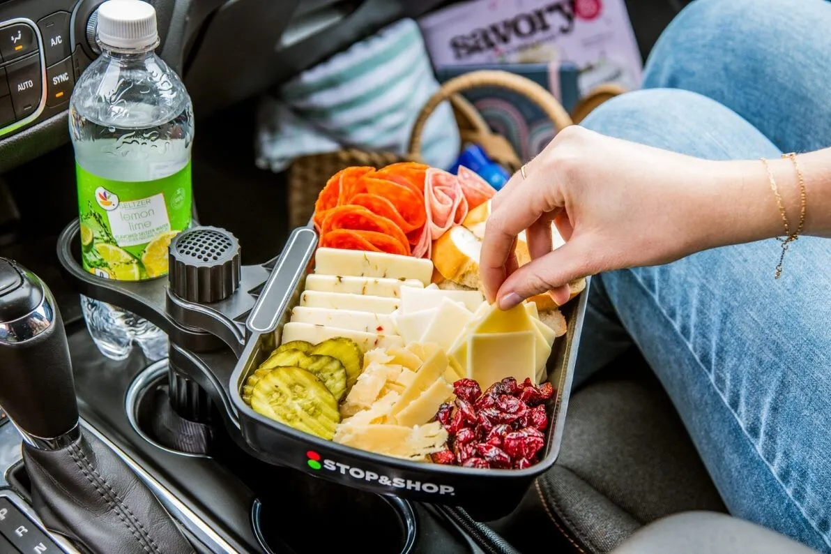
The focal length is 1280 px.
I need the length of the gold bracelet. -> Estimated 6.6 centimetres.
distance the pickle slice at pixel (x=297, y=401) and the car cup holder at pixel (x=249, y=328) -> 5.4 centimetres or so.
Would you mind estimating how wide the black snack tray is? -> Around 16.4 centimetres, I'd say.
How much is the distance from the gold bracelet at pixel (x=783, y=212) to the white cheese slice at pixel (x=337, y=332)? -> Best guess: 25.1 centimetres.
